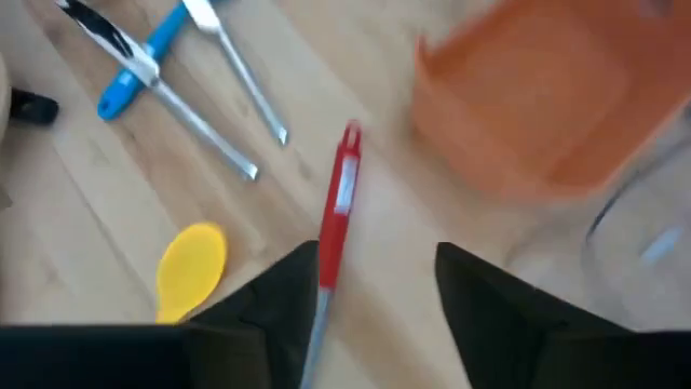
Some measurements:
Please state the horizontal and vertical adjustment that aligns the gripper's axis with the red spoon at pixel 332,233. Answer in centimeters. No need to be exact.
Go 2 cm to the left and 6 cm down.
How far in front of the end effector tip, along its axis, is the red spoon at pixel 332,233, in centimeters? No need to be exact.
About 13 cm, forward only.
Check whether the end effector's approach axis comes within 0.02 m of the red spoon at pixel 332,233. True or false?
false
